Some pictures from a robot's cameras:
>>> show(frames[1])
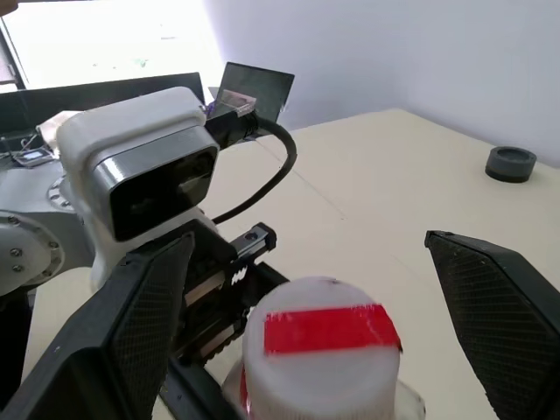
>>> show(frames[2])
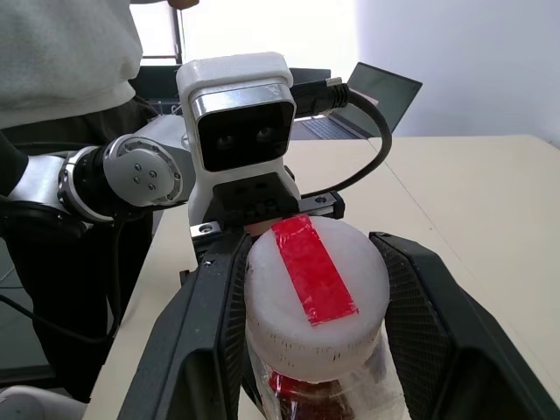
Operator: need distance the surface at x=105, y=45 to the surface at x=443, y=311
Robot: 58.1 cm
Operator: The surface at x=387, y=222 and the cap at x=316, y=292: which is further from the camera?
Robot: The surface at x=387, y=222
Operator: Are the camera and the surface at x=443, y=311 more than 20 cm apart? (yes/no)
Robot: No
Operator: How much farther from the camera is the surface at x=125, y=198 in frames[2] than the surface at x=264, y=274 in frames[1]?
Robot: 9.9 cm
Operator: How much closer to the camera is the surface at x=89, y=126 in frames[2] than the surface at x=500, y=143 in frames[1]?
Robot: 9.0 cm
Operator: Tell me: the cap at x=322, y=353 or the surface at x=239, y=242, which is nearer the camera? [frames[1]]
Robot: The cap at x=322, y=353
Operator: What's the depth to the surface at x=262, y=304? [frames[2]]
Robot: 8.3 cm
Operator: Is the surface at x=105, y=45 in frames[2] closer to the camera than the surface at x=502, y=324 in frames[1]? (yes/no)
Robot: No
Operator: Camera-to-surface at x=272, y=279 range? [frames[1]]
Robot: 16.6 cm
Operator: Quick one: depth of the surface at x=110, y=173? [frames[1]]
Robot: 10.3 cm
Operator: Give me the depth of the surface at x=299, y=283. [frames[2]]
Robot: 8.3 cm
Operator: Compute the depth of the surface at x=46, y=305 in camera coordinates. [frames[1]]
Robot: 35.8 cm
